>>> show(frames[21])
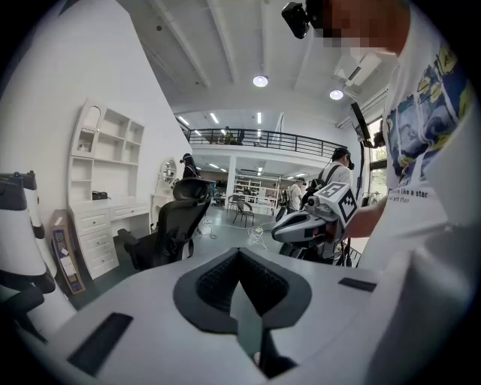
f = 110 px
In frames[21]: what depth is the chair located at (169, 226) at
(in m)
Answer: The chair located at (169, 226) sits about 0.62 meters away.
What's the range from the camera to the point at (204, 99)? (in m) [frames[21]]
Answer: Roughly 4.63 meters.
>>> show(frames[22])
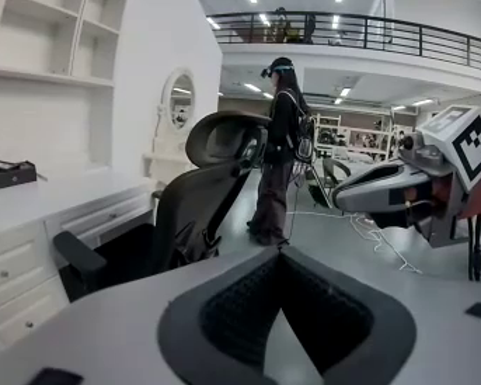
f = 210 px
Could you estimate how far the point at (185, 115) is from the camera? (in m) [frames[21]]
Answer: 5.61 meters, roughly.
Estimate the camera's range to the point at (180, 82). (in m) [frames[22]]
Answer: Approximately 1.90 meters.
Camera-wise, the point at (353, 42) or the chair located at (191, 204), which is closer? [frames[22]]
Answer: The chair located at (191, 204) is closer to the camera.
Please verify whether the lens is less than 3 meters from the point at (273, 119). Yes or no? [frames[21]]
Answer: No
